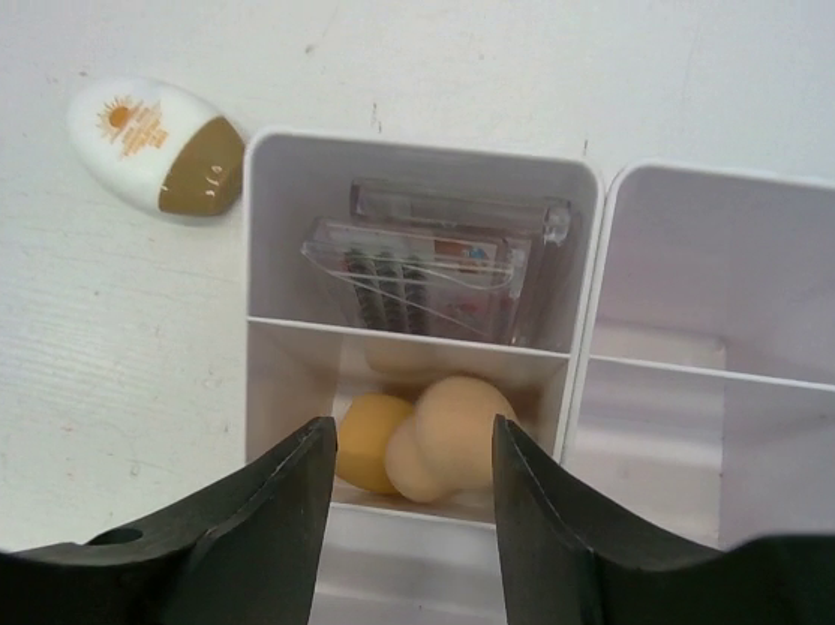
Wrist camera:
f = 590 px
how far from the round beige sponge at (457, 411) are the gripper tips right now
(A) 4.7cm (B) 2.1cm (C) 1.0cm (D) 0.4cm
A
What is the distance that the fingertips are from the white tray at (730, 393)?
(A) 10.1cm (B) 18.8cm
A
